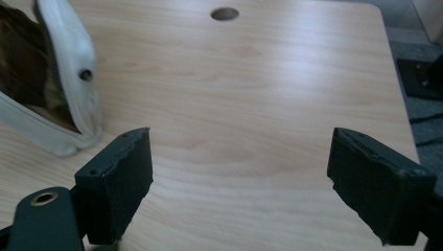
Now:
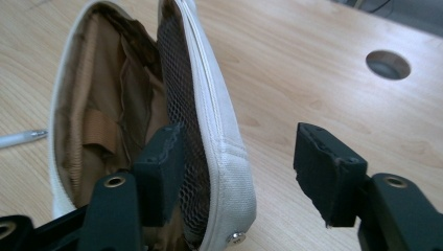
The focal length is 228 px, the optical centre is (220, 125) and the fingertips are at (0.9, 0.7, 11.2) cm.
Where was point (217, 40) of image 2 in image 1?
[100, 26]
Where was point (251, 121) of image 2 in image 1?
[130, 64]
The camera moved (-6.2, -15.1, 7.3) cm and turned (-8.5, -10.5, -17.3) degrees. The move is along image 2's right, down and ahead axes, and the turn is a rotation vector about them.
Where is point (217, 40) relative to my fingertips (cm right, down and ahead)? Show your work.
Same point in image 1: (100, 26)
Lens distortion: small
Corrected for the turn = (100, 26) rotated by (8.5, 10.5, 17.3) degrees = (180, -35)
Shift in y = -35 − 40 = -75 px
Pixels from centre = -35 − 125 = -160 px
Depth = (focal length × move down − pixels from centre × move ahead) / shift = (228 × (-15.1) − (-160) × 7.3) / (-75) = (-3442.8 − (-1168)) / (-75) = -2274.8 / (-75) = 30.3 cm
Right of the camera = (x − centre x) × depth / focal length = (217 − 220) × 30.3 / 228 = -0.4 cm
Down from the camera = (y − centre y) × depth / focal length = (40 − 125) × 30.3 / 228 = -11.3 cm
Offset = (right, down, depth) − fingertips = (-0.4, -11.3, 30.3) − (0.9, 0.7, 11.2) = (-1.3, -12.0, 19.1) cm
Between the fingers? no
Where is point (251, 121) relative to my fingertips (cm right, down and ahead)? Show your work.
Same point in image 1: (130, 64)
Lens distortion: small
Corrected for the turn = (130, 64) rotated by (8.5, 10.5, 17.3) degrees = (198, 12)
Shift in y = 12 − 121 = -109 px
Pixels from centre = 12 − 125 = -113 px
Depth = (focal length × move down − pixels from centre × move ahead) / shift = (228 × (-15.1) − (-113) × 7.3) / (-109) = (-3442.8 − (-824.9)) / (-109) = -2617.9 / (-109) = 24.0 cm
Right of the camera = (x − centre x) × depth / focal length = (251 − 220) × 24.0 / 228 = 3.3 cm
Down from the camera = (y − centre y) × depth / focal length = (121 − 125) × 24.0 / 228 = -0.4 cm
Offset = (right, down, depth) − fingertips = (3.3, -0.4, 24.0) − (0.9, 0.7, 11.2) = (2.4, -1.1, 12.8) cm
Between the fingers? no
